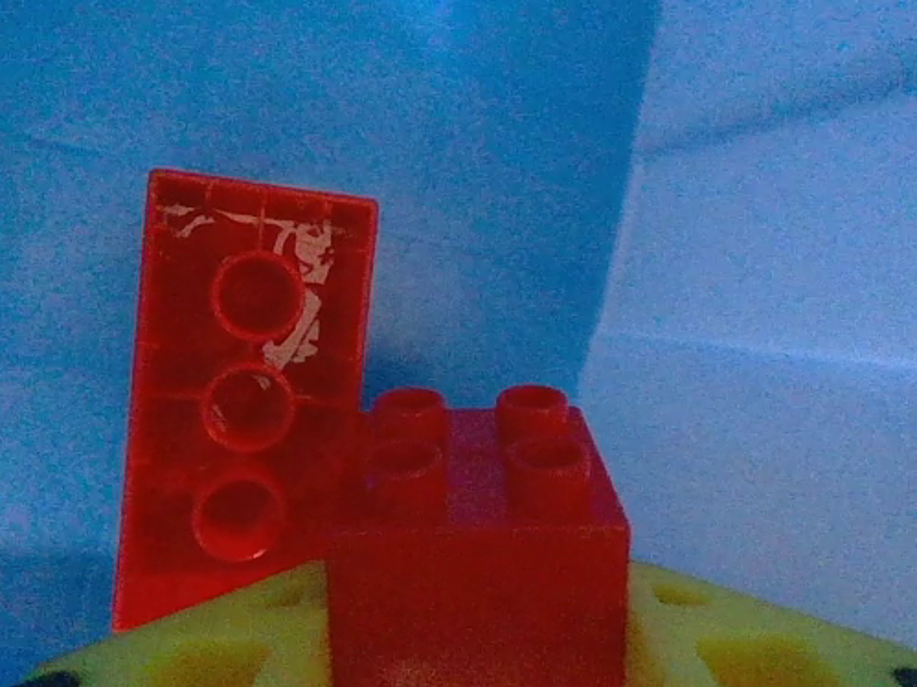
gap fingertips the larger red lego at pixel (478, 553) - 1 inch
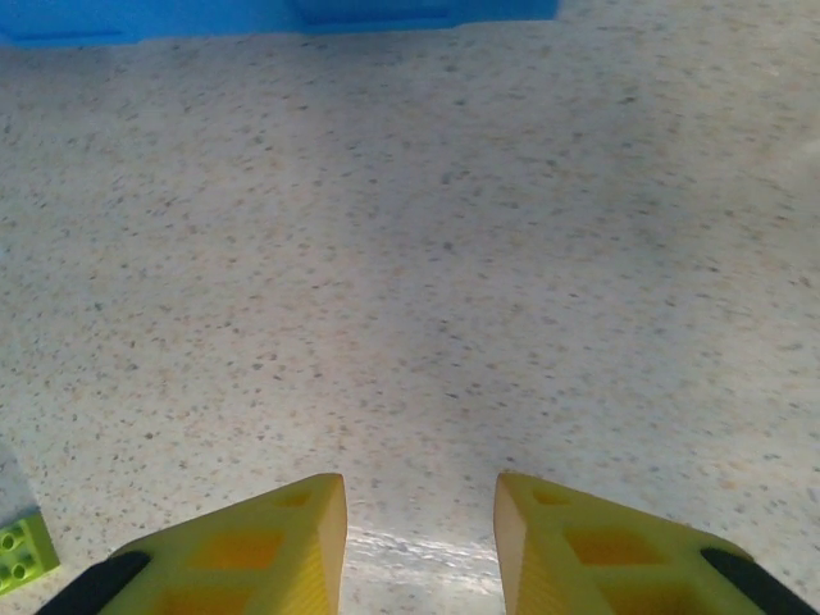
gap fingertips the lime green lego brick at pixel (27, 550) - 11 inches
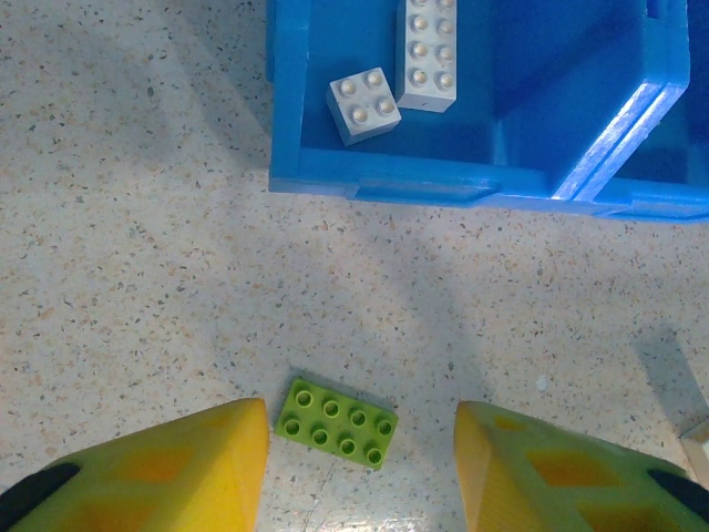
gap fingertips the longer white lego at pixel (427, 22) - 9 inches
